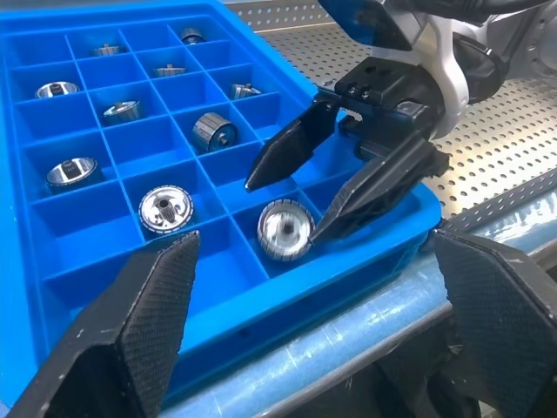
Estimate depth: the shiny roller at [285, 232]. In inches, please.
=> 8.7 inches
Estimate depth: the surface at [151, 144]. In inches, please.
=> 11.1 inches
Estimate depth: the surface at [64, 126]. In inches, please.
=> 11.2 inches
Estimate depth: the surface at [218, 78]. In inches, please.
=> 12.7 inches
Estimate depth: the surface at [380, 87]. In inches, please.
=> 7.4 inches
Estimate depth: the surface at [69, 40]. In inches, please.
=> 13.1 inches
